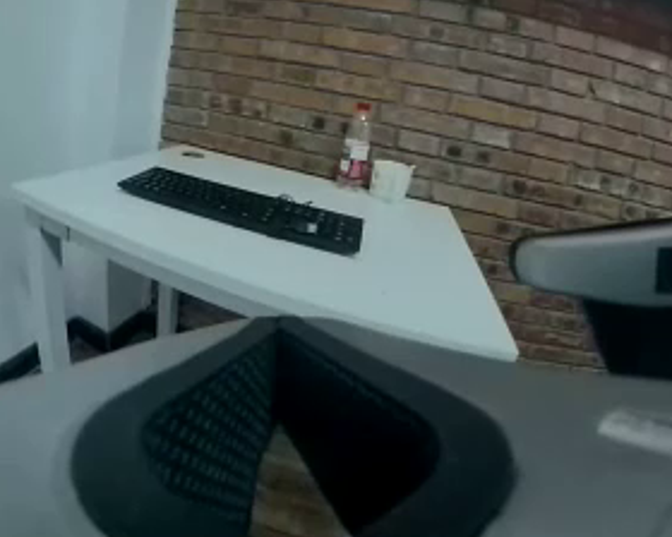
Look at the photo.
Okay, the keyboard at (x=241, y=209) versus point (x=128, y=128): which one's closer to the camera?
the keyboard at (x=241, y=209)

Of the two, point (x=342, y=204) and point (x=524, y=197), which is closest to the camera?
point (x=342, y=204)

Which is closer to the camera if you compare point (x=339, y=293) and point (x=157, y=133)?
point (x=339, y=293)

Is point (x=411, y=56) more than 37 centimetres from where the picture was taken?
yes

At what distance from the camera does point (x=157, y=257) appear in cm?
45.7 centimetres

